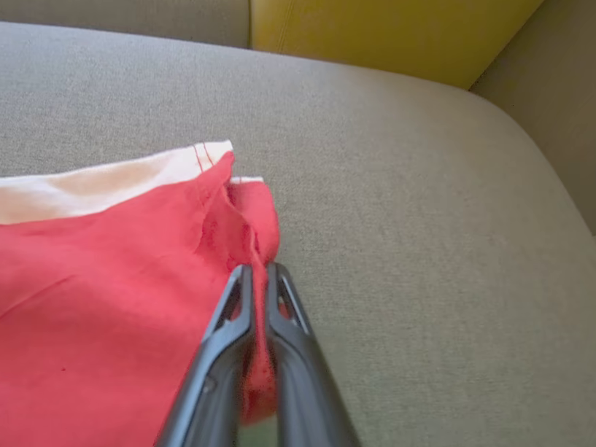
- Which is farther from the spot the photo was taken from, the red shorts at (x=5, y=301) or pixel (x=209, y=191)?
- pixel (x=209, y=191)
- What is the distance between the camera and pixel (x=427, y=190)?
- roughly 263 mm
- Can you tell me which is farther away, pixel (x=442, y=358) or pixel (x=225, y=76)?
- pixel (x=225, y=76)
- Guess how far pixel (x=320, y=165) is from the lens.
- roughly 249 mm
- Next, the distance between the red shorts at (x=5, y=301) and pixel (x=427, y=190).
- roughly 255 mm
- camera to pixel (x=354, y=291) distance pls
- roughly 203 mm
